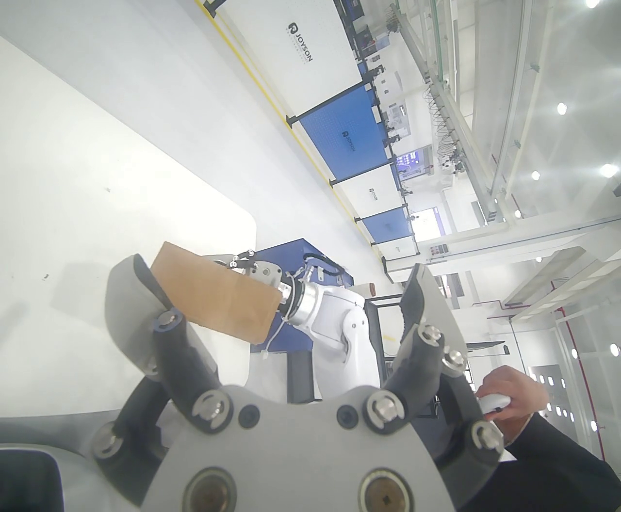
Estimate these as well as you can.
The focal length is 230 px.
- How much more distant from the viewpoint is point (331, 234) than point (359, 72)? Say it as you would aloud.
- One hundred ten centimetres.
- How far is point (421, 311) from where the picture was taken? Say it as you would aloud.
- Ten centimetres.
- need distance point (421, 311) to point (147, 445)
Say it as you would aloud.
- Eleven centimetres.
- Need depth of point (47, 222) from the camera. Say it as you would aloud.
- Thirty-seven centimetres.
